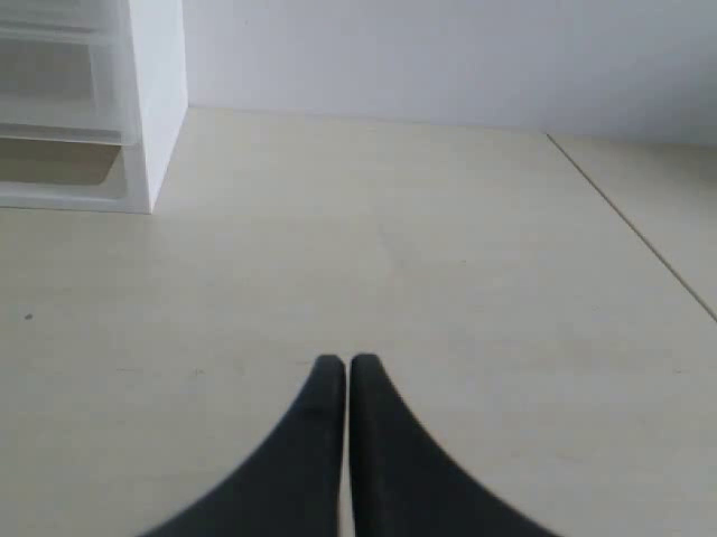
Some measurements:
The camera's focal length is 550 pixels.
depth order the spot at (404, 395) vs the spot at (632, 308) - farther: spot at (632, 308)
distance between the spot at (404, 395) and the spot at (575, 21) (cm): 51
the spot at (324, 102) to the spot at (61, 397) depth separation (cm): 36
